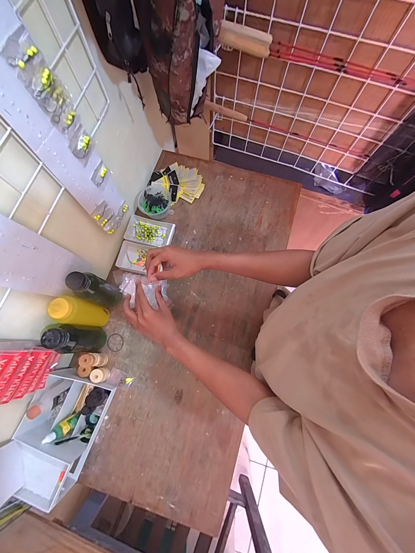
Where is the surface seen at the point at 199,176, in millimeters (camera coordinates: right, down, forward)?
(-27, -316, 717)

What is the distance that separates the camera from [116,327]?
0.616 m

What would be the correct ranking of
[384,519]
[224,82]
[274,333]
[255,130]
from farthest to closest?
1. [255,130]
2. [224,82]
3. [274,333]
4. [384,519]

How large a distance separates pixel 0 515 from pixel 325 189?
124.3cm

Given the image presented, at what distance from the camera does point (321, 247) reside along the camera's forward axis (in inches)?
15.46

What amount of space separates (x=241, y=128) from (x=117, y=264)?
57.1cm

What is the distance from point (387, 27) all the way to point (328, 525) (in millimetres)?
754

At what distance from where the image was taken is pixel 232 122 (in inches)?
27.42

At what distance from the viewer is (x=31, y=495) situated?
0.429 meters

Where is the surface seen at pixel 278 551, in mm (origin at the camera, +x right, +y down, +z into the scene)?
(340, 1321, 1008)

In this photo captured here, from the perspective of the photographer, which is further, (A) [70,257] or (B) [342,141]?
(B) [342,141]

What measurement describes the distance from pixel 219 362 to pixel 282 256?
241mm

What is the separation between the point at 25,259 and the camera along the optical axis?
35.9cm

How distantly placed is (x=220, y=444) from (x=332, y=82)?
35.85 inches

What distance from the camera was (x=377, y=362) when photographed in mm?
191

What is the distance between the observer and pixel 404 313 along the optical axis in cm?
20.3

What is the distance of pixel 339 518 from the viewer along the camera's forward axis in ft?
0.570

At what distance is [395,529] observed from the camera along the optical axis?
5.89 inches

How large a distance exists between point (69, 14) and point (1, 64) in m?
0.183

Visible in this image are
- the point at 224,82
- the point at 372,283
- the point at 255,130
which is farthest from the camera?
the point at 255,130

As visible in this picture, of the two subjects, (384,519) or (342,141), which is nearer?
(384,519)

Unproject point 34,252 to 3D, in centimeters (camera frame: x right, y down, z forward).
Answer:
(-29.9, -4.0, 37.4)

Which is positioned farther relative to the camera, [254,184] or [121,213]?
[254,184]
